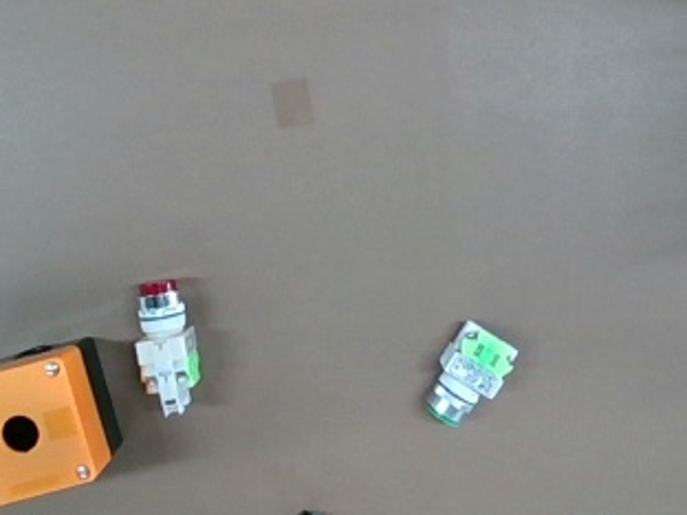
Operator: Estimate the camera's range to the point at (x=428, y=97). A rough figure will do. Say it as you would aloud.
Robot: Fifty-five centimetres.
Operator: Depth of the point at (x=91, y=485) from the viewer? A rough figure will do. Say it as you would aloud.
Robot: Fifty-eight centimetres.
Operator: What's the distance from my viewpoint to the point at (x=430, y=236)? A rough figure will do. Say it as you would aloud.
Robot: Fifty-six centimetres.
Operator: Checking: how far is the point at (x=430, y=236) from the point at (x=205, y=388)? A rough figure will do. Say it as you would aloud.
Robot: Eighteen centimetres.
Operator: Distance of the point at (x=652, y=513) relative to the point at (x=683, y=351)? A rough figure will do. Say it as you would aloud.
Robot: Eleven centimetres.
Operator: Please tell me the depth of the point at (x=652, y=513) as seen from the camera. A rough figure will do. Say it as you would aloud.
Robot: Fifty-eight centimetres.
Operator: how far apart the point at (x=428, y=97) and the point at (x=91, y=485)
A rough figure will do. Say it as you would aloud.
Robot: Thirty-four centimetres.
